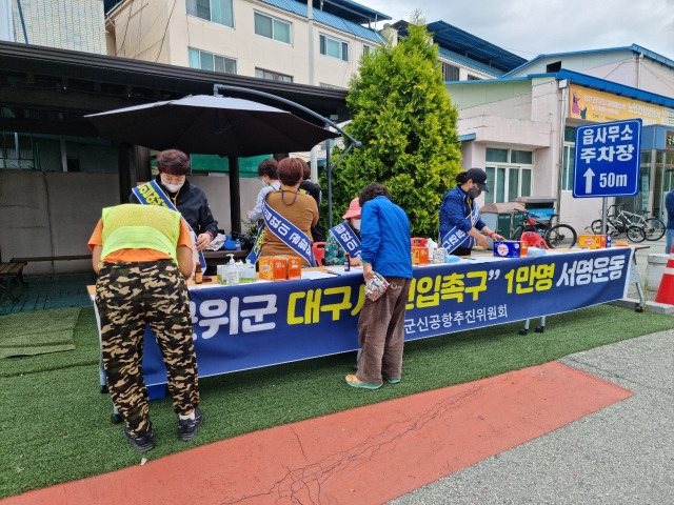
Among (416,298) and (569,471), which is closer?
(569,471)

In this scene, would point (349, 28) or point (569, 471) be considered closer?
point (569, 471)

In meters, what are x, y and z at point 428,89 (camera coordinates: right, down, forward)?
(1.33, -2.37, 6.20)

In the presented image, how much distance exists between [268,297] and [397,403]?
48.4 inches

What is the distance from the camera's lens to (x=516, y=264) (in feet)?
14.4

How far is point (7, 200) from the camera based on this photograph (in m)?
7.77

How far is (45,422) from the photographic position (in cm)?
274

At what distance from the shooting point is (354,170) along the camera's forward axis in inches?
261

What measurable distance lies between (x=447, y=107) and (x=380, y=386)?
4628mm

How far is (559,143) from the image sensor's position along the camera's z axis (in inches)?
516

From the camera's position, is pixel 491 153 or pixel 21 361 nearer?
pixel 21 361

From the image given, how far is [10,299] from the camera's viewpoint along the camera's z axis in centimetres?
609

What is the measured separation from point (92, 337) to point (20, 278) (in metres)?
3.85

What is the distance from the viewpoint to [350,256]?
3.99m

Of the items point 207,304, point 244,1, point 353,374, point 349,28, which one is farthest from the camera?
point 349,28

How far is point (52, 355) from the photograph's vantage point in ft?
13.0

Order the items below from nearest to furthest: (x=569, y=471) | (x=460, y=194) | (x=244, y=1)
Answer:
(x=569, y=471), (x=460, y=194), (x=244, y=1)

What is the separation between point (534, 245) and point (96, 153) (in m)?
10.9

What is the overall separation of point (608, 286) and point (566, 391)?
2610 millimetres

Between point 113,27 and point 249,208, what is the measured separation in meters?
13.9

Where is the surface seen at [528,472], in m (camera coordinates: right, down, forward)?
(1.06, 1.23, 2.37)

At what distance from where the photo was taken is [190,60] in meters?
15.0

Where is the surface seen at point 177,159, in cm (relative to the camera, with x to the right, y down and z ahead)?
(-107, -63, 286)
